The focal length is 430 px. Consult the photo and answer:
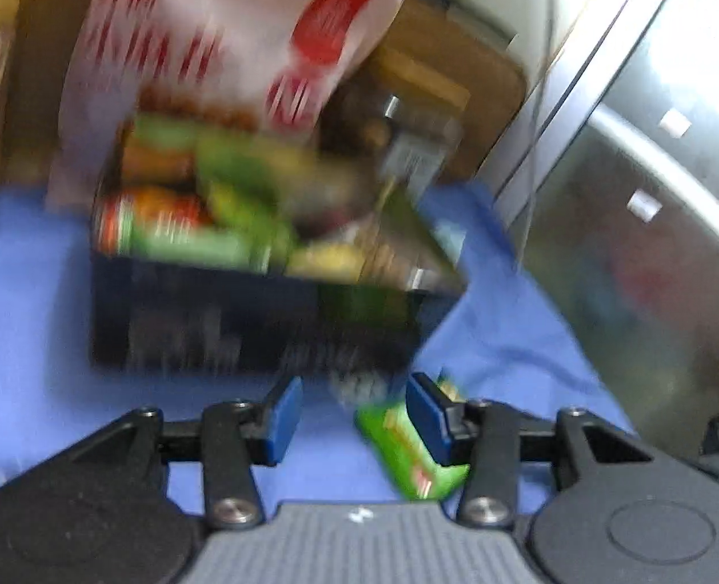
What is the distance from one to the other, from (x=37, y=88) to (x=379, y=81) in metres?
0.273

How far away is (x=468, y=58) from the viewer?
16.03 inches

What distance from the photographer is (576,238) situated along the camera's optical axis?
523 millimetres

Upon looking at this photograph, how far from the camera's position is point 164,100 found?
230 mm

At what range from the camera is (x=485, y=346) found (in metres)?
0.356

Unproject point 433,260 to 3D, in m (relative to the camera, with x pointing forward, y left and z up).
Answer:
(0.276, -0.048, 0.021)

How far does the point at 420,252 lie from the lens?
28.9cm

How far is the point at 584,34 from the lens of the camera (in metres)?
0.452

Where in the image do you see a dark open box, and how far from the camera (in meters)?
(235, 314), 0.192 meters

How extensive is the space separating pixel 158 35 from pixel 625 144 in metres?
0.533

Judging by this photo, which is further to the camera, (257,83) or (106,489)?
(257,83)

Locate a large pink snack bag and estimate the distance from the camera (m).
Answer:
(229, 23), 0.223 m

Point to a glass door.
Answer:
(664,176)

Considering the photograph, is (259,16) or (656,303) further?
(656,303)

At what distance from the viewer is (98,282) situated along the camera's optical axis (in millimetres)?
152

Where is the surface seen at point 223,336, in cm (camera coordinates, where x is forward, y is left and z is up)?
(19.9, 6.6, -2.2)

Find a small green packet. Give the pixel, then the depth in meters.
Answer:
[407,449], 0.224 meters

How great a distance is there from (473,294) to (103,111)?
0.350 m

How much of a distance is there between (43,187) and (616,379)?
667mm

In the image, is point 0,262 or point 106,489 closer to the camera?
point 106,489

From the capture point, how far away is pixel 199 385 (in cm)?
21.2
